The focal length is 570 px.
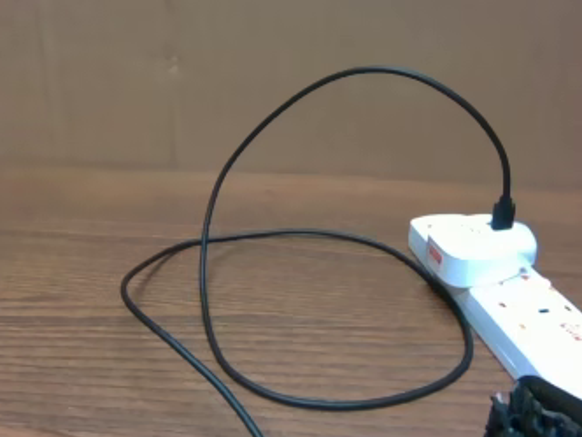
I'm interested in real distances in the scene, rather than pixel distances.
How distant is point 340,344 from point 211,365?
0.285 ft

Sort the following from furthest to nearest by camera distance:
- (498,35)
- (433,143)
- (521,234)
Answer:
(433,143)
(498,35)
(521,234)

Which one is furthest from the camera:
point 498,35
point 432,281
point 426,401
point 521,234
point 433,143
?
point 433,143

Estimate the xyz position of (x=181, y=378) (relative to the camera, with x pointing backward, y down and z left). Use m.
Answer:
(-0.352, 0.099, 0.068)

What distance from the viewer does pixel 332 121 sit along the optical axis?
1.994 ft

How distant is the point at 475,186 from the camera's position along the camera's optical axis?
61.3 centimetres

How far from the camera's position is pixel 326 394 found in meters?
0.347

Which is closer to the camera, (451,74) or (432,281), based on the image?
(432,281)

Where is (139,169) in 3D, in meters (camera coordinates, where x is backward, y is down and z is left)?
(-0.640, -0.056, 0.175)

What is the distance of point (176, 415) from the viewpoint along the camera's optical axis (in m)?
0.327

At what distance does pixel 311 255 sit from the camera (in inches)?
18.99

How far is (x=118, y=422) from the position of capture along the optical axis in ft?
1.048

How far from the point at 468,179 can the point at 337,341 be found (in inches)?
12.19

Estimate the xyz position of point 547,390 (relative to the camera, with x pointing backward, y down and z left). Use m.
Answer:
(-0.092, 0.026, -0.039)

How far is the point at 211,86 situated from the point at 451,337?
1.166ft

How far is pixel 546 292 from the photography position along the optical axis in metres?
0.398

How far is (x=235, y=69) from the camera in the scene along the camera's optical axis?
0.589 meters

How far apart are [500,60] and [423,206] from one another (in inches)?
6.31

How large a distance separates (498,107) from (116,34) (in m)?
0.401

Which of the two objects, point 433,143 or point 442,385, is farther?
point 433,143

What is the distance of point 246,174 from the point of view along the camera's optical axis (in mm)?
629

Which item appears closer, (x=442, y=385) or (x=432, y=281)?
(x=442, y=385)

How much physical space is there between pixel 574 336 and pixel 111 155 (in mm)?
491
